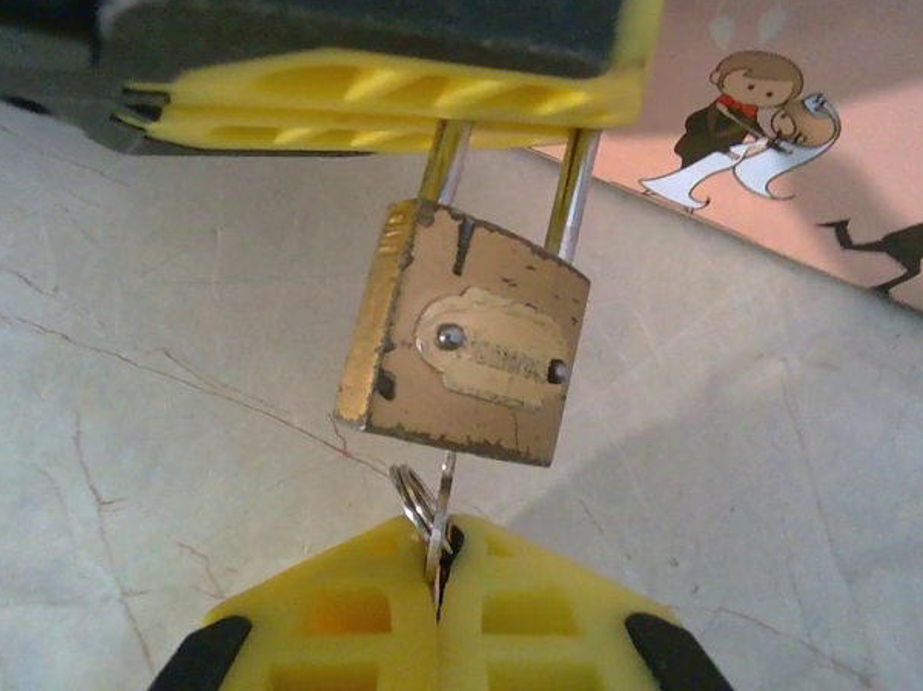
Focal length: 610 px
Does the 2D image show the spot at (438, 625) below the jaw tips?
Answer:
yes
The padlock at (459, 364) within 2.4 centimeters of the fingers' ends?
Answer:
no
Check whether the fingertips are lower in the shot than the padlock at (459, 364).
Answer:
yes
